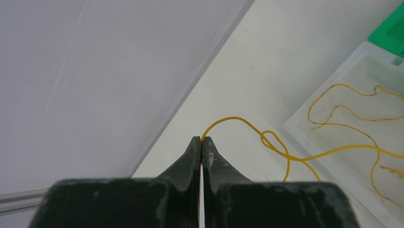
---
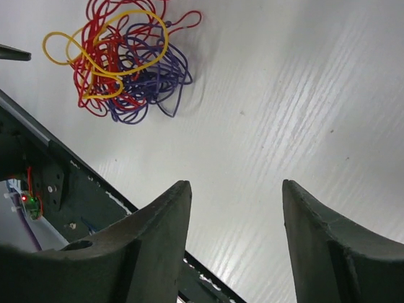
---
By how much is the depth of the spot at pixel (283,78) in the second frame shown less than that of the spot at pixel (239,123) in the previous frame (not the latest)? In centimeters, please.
15.9 cm
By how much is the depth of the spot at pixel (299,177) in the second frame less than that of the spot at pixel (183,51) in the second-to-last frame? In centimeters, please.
18.8 cm
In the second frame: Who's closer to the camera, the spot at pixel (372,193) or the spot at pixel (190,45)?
the spot at pixel (372,193)
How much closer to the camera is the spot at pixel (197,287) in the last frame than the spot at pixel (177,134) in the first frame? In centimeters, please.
16.5 cm
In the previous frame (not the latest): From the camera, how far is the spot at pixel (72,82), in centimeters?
33.0 cm
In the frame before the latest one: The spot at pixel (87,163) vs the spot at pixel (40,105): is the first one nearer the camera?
nope
